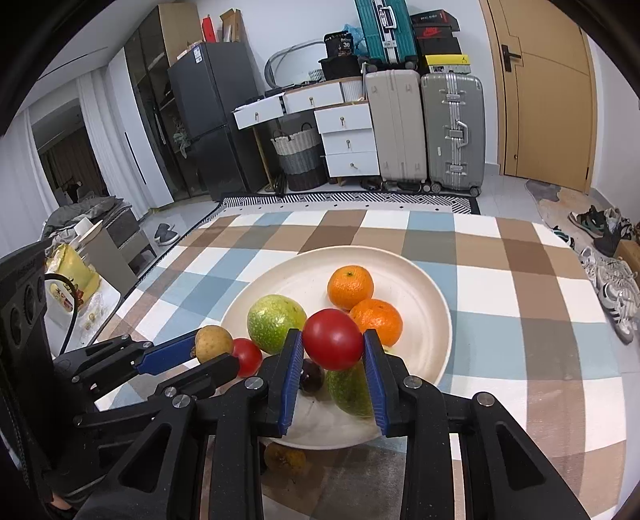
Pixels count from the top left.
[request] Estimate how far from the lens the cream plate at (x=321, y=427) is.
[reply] approx. 14.7 centimeters
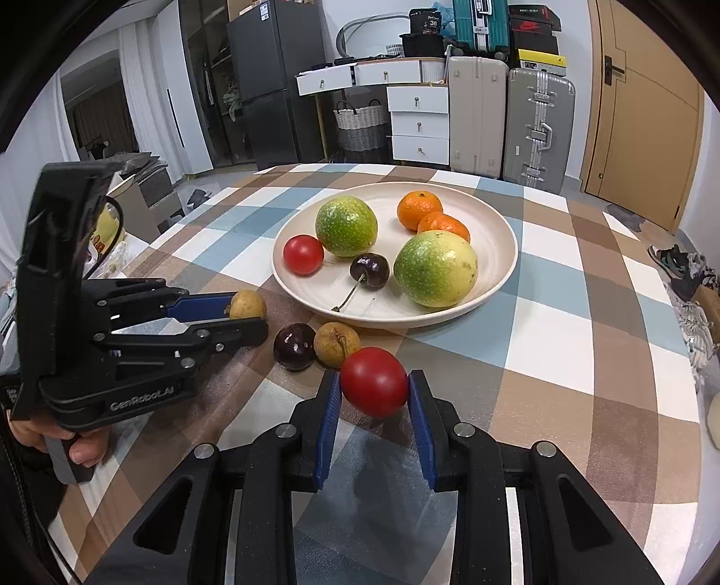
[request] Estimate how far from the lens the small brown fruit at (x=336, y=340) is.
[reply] approx. 14.6 centimeters
